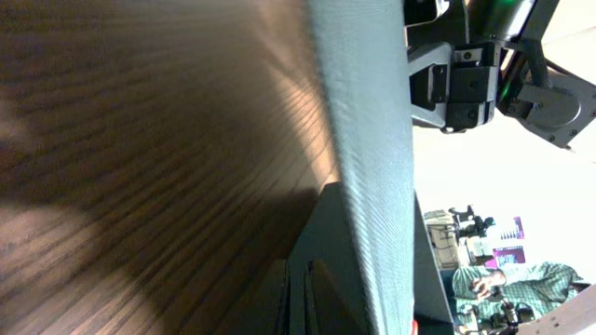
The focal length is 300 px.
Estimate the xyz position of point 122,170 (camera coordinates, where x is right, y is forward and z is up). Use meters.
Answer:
(-0.073, 0.122, -0.001)

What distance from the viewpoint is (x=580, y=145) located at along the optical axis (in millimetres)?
279

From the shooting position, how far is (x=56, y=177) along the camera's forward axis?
10.1 centimetres

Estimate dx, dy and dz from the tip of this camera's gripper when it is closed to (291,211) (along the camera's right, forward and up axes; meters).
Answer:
(-0.006, 0.143, -0.001)

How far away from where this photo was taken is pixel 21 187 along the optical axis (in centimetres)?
9.2

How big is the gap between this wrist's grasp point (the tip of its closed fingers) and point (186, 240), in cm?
7.1

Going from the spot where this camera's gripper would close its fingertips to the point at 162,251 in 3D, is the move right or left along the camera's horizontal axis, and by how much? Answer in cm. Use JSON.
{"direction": "left", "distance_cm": 5.9}

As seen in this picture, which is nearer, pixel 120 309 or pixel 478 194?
pixel 120 309

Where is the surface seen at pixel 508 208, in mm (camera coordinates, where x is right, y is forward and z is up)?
(1921, 2772, -380)

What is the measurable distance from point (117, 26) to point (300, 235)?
17.7cm

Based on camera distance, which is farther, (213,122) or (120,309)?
(213,122)

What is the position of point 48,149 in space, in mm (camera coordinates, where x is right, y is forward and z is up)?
(-85, 101, 6)

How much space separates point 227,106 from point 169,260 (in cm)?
10.4

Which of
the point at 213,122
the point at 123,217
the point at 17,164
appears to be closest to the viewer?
the point at 17,164

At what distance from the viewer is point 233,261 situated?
0.548ft

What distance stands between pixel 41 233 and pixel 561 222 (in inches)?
138.69

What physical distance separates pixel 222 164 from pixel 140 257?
0.233 ft

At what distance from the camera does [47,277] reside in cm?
9.3

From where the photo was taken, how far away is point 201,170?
0.531 feet

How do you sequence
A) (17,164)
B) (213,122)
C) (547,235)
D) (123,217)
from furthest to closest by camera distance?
(547,235) → (213,122) → (123,217) → (17,164)

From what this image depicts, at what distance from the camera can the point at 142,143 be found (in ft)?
0.439

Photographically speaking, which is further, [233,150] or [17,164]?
[233,150]

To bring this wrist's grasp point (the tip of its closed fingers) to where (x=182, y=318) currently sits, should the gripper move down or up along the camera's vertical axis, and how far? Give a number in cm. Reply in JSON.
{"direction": "down", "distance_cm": 3.2}

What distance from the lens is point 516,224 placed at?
108.82 inches

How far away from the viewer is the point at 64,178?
0.103 metres

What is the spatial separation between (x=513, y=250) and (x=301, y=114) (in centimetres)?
327.8
